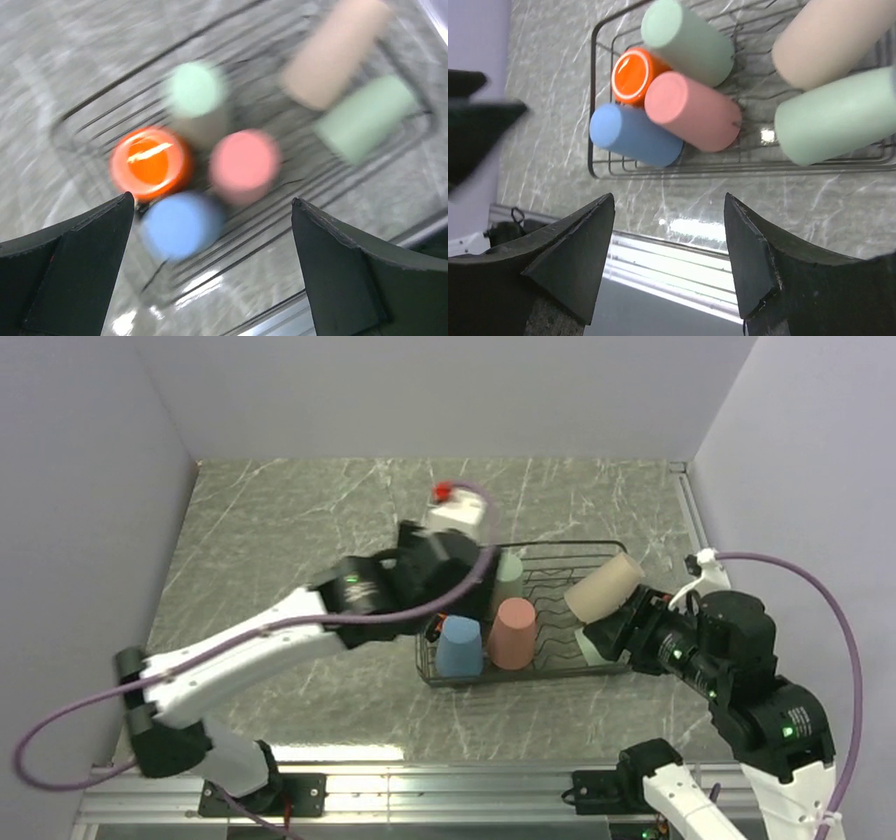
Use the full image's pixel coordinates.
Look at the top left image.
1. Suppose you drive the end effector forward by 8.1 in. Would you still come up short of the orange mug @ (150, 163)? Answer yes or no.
no
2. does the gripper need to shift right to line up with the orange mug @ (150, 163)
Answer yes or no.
no
